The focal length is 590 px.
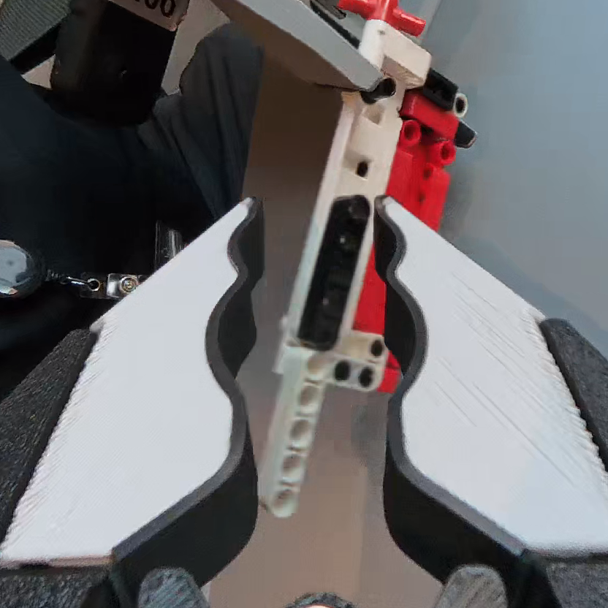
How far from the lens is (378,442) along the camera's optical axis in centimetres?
19.8

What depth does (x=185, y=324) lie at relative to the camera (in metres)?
0.096

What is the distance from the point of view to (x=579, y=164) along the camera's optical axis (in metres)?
0.185

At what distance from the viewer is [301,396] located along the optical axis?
153mm

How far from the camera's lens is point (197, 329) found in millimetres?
95

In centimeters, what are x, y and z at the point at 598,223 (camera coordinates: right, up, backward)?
(9.1, 2.6, -17.7)

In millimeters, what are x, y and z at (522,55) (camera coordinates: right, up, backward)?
(80, 92, -206)

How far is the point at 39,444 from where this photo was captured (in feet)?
0.252

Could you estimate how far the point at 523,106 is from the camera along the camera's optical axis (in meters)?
0.201

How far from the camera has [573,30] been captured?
0.198m

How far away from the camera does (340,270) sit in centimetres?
14.8
